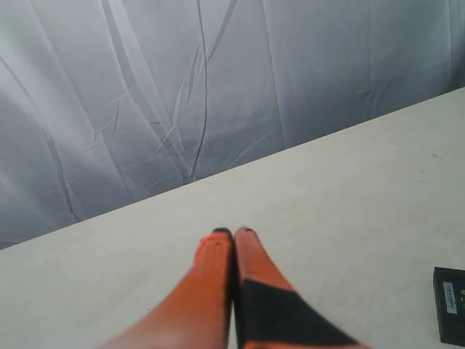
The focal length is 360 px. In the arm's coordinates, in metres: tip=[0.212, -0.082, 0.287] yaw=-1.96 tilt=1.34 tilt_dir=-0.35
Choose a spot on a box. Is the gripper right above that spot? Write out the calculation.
Box: at (451, 306)
Where the gripper would land: below the picture
Error right in the picture ≈ 0.191 m
Error up in the picture ≈ 0.151 m
Picture right, in the arm's axes = (cos(yaw), sin(yaw)) = (cos(-1.96), sin(-1.96)) = (-0.379, -0.925)
Picture up, in the arm's axes = (-sin(yaw), cos(yaw)) = (0.925, -0.379)
Move = error right · picture right + error up · picture up = 0.191 · (-0.379, -0.925) + 0.151 · (0.925, -0.379) = (0.067, -0.234) m
New position = tip + move = (0.212, -0.082) + (0.067, -0.234) = (0.279, -0.316) m
Length of the move = √(0.067² + (-0.234)²) = 0.243 m
Lined up (within 0.02 m)? 0.243 ≥ 0.02, so no
